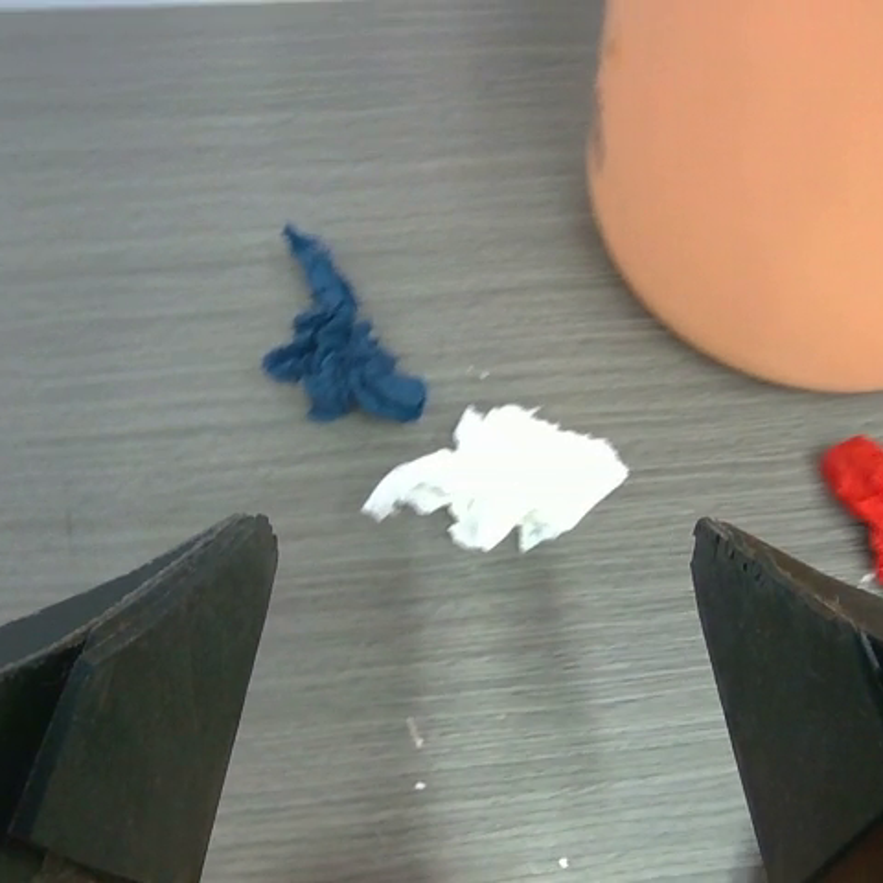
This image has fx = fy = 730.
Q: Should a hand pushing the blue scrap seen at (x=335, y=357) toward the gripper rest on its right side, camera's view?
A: no
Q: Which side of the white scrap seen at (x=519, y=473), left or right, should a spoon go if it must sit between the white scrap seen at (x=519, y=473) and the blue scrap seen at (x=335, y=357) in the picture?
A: left
